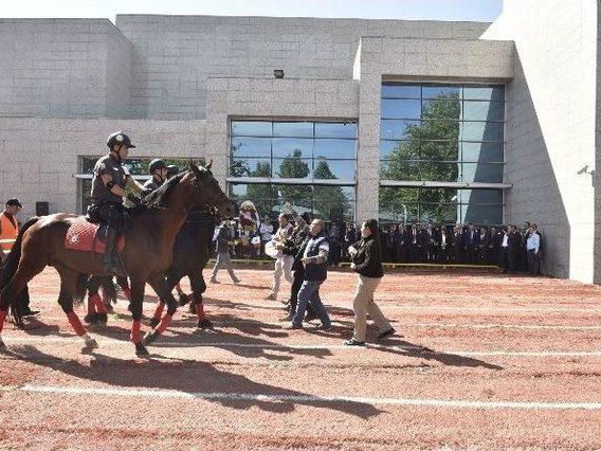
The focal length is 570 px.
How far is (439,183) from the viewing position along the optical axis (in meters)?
27.0

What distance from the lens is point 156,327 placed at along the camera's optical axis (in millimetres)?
8592

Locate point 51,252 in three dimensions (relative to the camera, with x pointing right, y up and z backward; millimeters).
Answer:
(-3414, -370, -7942)

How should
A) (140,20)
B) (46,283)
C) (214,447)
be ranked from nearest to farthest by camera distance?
1. (214,447)
2. (46,283)
3. (140,20)

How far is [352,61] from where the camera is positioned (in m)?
34.4

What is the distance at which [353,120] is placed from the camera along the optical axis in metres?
26.9

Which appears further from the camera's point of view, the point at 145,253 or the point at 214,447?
the point at 145,253

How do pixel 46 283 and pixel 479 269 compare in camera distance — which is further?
pixel 479 269

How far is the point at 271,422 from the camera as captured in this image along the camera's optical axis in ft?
16.9

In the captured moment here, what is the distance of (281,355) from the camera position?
7.80m

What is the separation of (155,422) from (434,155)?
78.7 ft

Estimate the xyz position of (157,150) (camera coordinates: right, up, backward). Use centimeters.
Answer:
(-704, 366, -2835)

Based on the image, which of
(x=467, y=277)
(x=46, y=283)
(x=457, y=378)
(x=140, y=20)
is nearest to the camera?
(x=457, y=378)

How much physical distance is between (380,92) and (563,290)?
1314cm

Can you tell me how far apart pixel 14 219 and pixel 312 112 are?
59.5 feet

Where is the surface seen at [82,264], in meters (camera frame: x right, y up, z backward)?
(-2.92, -0.52, -7.74)

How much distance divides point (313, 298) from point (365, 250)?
1643mm

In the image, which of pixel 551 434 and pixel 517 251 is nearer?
pixel 551 434

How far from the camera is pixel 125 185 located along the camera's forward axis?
809 centimetres

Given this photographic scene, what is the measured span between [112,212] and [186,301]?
3.60 meters

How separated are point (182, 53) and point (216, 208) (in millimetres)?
28887

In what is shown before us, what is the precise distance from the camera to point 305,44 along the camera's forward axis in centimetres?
3438

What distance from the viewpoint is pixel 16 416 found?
5.20m
